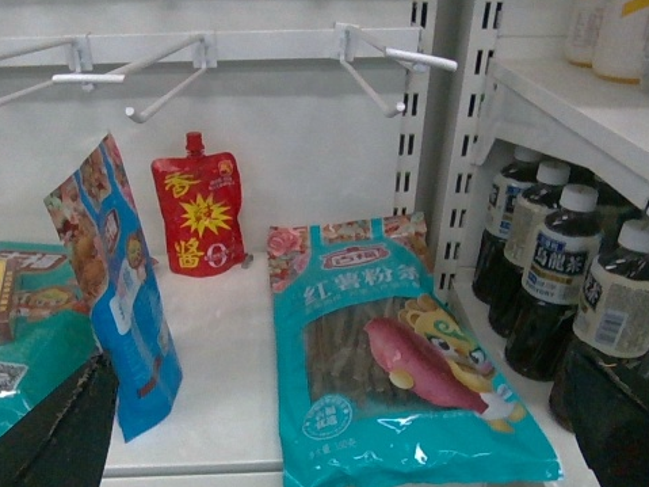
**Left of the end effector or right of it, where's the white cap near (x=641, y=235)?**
Right.

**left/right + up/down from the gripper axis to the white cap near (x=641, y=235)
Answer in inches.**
Right: 11.1 in, down: 5.5 in.

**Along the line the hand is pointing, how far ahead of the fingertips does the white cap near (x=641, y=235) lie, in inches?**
12.1 in.

